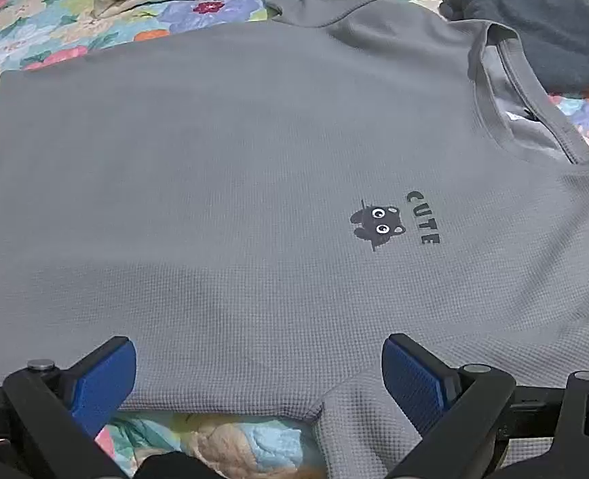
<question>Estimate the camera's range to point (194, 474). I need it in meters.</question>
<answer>Close to 0.310 m.</answer>
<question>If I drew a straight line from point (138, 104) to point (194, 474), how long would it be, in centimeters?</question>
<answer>approx 40.3 cm</answer>
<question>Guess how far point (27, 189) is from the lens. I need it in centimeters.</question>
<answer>I'd estimate 46.9 cm.</answer>
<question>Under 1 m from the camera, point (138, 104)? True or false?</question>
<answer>true</answer>
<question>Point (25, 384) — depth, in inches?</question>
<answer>Roughly 3.2 in from the viewpoint.</answer>
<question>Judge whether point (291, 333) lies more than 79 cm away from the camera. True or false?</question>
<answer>false</answer>
